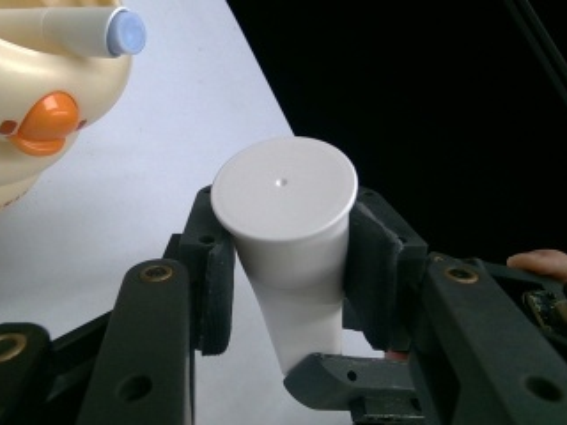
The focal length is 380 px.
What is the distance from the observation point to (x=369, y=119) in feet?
2.807

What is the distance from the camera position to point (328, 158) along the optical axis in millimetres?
97

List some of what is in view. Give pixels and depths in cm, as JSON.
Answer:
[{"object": "white tube", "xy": [291, 239], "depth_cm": 8.2}]

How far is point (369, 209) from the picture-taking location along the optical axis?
3.72 inches

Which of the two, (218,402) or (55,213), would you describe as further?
(218,402)

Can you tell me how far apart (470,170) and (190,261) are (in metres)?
0.841

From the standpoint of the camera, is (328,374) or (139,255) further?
(139,255)

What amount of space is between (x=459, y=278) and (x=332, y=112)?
842mm

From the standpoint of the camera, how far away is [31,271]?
0.540ft

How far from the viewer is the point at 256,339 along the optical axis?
10.81 inches

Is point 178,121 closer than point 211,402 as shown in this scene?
No

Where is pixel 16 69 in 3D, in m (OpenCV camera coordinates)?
(-0.067, -0.036, 0.091)

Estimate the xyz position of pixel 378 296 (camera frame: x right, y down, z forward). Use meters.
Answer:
(0.021, 0.018, 0.085)

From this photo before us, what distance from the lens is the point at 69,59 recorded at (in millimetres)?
103

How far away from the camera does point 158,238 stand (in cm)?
23.6

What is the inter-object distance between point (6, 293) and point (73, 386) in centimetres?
12.3

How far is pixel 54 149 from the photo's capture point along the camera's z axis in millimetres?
110

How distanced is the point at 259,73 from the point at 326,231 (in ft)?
1.449
